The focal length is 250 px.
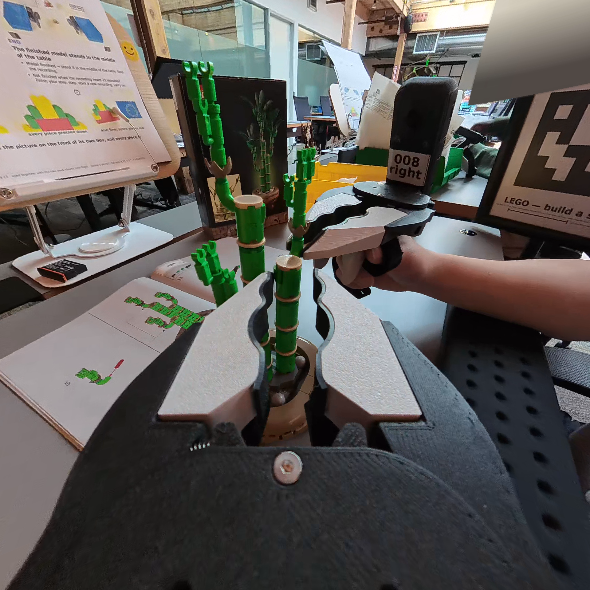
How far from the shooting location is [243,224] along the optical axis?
13.7 centimetres

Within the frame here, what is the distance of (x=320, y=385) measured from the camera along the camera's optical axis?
0.07 metres

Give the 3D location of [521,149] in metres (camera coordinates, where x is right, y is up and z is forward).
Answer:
(0.444, 0.286, 0.486)

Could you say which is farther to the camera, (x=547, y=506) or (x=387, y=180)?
(x=387, y=180)

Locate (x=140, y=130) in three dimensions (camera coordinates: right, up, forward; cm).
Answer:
(-25.8, 27.4, 41.3)

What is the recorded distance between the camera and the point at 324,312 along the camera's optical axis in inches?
3.97

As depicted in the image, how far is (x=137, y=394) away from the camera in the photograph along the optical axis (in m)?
0.07

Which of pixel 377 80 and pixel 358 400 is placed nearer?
pixel 358 400

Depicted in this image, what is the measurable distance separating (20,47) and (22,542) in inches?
20.18

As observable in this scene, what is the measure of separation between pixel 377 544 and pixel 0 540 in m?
0.27

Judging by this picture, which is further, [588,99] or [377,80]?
[377,80]

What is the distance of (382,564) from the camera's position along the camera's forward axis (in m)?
0.04

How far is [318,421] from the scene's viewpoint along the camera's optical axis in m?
0.21

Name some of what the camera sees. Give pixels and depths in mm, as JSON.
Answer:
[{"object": "round tan brick pot", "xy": [287, 418], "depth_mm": 176}, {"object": "bamboo plant", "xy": [252, 143], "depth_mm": 468}, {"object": "grey table", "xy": [415, 312], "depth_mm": 348}]

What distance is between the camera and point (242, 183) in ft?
1.62

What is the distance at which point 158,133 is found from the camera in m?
0.44

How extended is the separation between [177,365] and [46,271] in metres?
0.47

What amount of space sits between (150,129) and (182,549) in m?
0.55
